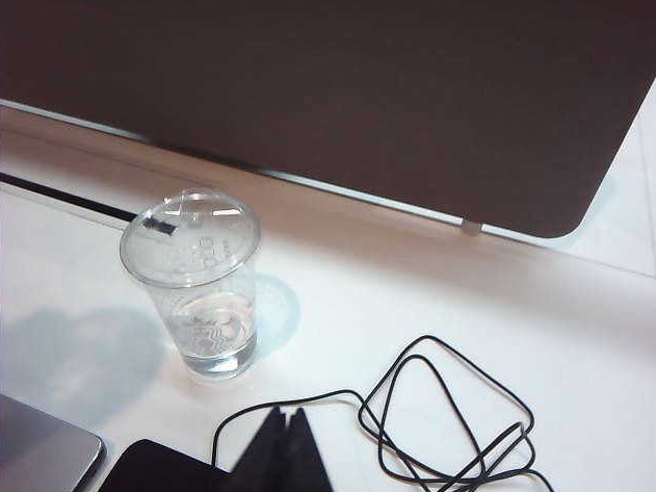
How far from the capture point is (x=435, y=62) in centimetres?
41.0

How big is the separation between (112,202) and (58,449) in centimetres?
31.6

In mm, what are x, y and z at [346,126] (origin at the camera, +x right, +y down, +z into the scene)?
(20, -126, 497)

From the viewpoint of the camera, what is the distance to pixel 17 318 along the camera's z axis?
46.2cm

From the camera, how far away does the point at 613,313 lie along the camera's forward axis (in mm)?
471

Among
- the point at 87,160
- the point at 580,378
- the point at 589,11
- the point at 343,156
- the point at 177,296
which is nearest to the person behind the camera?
the point at 177,296

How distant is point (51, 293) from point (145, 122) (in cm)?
25.3

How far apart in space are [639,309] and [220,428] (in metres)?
0.42

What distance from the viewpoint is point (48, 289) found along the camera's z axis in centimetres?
48.8

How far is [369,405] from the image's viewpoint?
40.1cm

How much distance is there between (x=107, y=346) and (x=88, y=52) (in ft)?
1.16

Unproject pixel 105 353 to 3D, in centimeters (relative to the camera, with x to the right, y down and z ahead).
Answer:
(-20.2, 9.7, 43.5)

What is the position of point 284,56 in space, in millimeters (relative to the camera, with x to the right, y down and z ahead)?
(-43, -185, 464)

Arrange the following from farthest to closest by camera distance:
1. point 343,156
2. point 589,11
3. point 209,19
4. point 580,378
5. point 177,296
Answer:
point 343,156, point 209,19, point 580,378, point 589,11, point 177,296

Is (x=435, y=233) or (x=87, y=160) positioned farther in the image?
(x=87, y=160)

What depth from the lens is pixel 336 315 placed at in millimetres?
467

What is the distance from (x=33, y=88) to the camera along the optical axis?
0.66 m

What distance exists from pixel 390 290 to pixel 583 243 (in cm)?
23.9

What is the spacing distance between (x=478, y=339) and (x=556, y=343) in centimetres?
7.3

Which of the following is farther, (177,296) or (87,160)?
(87,160)

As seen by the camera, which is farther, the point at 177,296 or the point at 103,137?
the point at 103,137

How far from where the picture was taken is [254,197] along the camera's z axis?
0.59m

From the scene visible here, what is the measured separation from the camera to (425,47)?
40.3 centimetres
